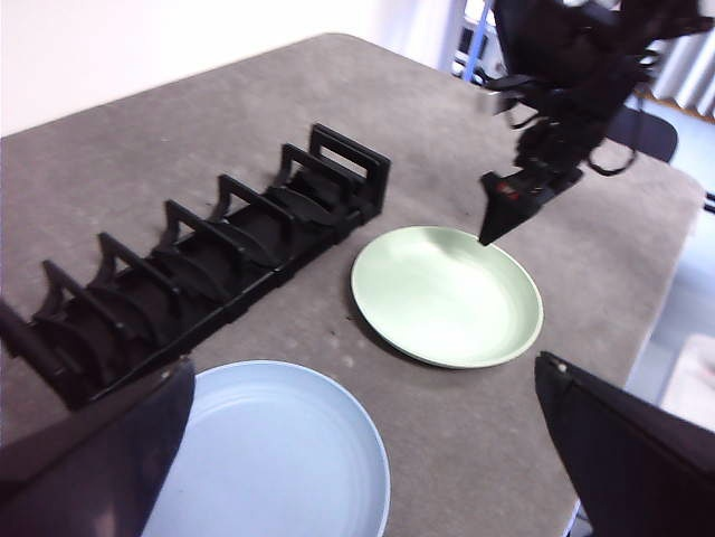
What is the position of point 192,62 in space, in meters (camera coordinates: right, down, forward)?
(-0.287, -0.344, 0.846)

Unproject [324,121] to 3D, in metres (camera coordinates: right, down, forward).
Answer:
(-0.065, -0.232, 0.796)

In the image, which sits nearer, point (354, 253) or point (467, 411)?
point (467, 411)

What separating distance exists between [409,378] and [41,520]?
407mm

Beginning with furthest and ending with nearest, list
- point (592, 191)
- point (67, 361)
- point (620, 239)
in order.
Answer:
1. point (592, 191)
2. point (620, 239)
3. point (67, 361)

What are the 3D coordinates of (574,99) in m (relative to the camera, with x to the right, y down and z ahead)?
(0.184, -0.150, 0.450)

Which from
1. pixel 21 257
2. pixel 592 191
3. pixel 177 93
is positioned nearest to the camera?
pixel 21 257

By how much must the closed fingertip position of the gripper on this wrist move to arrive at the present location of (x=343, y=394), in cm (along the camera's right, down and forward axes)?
(-1.9, 7.7, 28.7)

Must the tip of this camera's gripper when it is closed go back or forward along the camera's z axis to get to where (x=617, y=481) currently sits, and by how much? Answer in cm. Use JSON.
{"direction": "back", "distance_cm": 3.5}

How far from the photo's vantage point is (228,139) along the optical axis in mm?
723

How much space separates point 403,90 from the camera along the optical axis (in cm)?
91.4

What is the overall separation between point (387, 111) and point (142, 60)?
384 millimetres

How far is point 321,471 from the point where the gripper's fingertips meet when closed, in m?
0.292

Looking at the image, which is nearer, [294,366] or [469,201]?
[294,366]

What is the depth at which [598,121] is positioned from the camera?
45.4 centimetres

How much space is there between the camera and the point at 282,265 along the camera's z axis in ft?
1.717

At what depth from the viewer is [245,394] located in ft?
1.400

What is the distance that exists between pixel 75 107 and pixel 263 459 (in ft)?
1.969

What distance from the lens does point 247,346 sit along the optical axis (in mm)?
472

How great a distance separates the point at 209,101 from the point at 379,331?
51.5cm

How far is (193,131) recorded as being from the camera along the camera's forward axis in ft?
2.381

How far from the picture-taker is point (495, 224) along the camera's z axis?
540 mm

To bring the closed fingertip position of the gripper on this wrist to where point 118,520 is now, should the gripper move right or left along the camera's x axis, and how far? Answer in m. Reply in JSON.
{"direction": "left", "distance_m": 0.047}

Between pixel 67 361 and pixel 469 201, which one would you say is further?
pixel 469 201

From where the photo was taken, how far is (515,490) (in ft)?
1.330

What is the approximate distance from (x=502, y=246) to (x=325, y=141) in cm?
25.3

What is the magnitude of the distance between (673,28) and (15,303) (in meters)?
0.618
